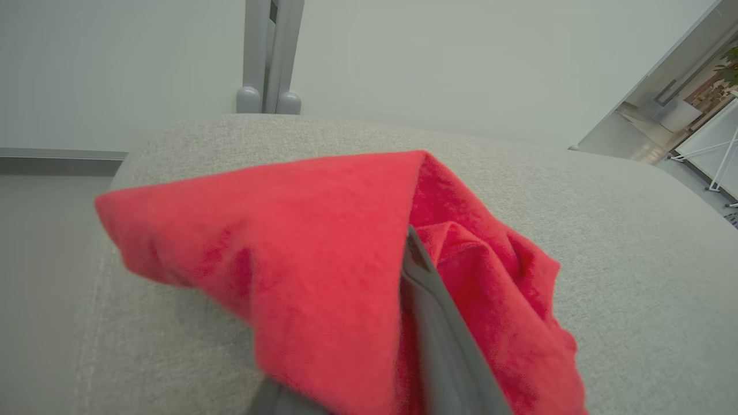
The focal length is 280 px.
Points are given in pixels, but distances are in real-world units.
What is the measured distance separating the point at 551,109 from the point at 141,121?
94.6cm

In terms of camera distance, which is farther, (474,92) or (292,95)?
(474,92)

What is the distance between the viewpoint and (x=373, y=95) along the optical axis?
1.952 ft

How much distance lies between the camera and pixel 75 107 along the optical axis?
0.440m

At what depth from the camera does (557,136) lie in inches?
33.69

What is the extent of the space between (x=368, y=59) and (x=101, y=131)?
1.644 ft

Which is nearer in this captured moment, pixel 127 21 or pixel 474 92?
pixel 127 21

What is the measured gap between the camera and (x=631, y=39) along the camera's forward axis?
632 mm

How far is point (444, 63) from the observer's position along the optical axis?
57.8cm

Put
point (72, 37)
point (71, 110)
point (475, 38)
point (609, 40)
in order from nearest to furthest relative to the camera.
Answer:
point (72, 37), point (71, 110), point (475, 38), point (609, 40)

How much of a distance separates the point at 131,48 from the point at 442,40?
52.6cm

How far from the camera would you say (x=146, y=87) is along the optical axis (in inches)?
17.88

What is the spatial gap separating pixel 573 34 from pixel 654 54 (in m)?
0.320

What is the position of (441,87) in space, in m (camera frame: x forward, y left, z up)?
(0.623, -0.159, 0.309)

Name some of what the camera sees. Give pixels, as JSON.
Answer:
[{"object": "seat", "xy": [634, 259]}]

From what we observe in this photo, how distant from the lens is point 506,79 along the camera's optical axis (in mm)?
639

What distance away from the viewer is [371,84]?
576mm

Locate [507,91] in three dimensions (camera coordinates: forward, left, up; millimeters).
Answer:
(670, -329, 324)
